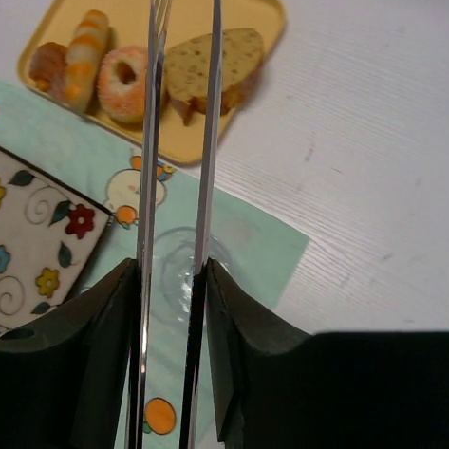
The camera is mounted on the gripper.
Input: Measuring sideways from the sugared doughnut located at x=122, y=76, which edge of the frame, right or left, could a ruler reach in the shortest distance?
Output: left
Input: Say the flowered plate located at x=9, y=253 is blown leftward. Does it drift toward the edge or the middle of the image?
Output: the edge
Input: Were the sugared doughnut moved across to the gripper's other side, would it appear right of the gripper in the image?
Output: yes
